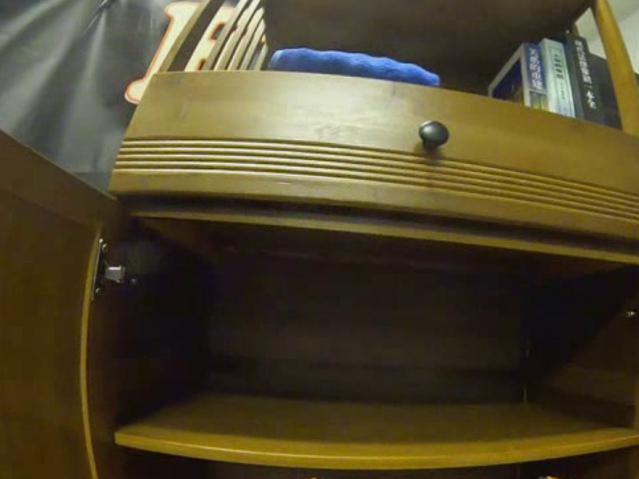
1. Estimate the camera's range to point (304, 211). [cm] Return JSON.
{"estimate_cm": 33.2}
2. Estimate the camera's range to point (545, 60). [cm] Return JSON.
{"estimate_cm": 51.2}
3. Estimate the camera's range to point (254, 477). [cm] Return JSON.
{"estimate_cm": 60.0}
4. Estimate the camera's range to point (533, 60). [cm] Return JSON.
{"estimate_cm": 52.2}
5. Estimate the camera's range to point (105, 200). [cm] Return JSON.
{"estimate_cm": 31.0}
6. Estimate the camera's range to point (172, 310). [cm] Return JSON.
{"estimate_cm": 48.1}
